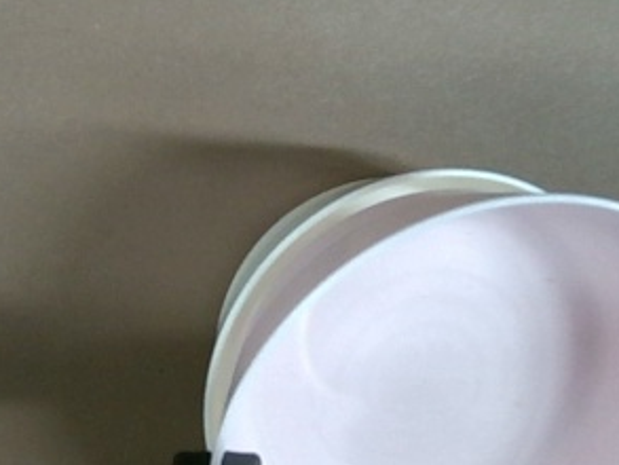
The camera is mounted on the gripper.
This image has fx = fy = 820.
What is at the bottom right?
A pale pink bowl
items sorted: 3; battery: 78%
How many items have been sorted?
3 items have been sorted.
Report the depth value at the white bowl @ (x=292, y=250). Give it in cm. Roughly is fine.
19
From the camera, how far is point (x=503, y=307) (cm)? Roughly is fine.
20
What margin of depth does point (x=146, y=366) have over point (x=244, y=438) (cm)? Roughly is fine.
4
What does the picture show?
A pale pink bowl sits over a cream-coloured one on a plain brown surface, with shadows to the left.
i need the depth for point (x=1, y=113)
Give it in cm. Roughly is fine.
20
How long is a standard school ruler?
A standard school ruler is about 30 centimetres long.
